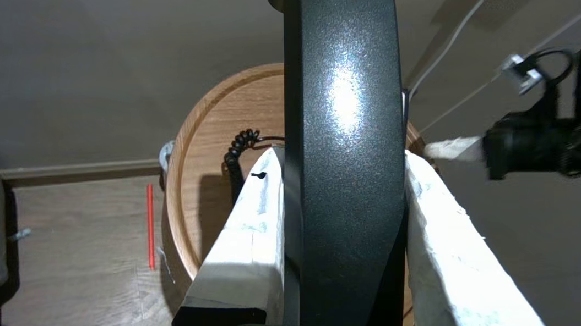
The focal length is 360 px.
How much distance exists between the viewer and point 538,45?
79.8cm

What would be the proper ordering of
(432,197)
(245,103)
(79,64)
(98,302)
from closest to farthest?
1. (432,197)
2. (245,103)
3. (79,64)
4. (98,302)

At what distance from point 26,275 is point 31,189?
21.4 cm

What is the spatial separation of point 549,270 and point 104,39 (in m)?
1.00

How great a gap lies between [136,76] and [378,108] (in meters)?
0.61

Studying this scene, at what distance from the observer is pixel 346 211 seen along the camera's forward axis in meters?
0.09

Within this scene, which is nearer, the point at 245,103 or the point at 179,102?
the point at 245,103

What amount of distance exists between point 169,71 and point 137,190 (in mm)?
480

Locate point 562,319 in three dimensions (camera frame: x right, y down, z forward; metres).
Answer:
(0.625, 0.360, 0.771)

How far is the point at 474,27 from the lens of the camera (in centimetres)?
68.1

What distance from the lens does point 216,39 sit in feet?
1.89

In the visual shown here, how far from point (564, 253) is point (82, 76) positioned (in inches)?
40.09

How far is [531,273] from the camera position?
829mm

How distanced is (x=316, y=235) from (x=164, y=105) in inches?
27.05

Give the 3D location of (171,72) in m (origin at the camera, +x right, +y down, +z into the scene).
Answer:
(-0.204, -0.154, 0.629)

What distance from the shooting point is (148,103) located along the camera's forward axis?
27.58 inches

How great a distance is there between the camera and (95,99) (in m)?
0.65

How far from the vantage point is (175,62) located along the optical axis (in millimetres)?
603

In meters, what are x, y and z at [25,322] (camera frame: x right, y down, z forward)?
(-0.561, 0.340, 0.763)

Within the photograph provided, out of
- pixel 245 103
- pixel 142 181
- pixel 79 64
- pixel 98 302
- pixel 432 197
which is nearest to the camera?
pixel 432 197

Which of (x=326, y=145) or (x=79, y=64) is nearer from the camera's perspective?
(x=326, y=145)

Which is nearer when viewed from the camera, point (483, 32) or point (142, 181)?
point (483, 32)

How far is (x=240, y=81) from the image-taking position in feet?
1.61
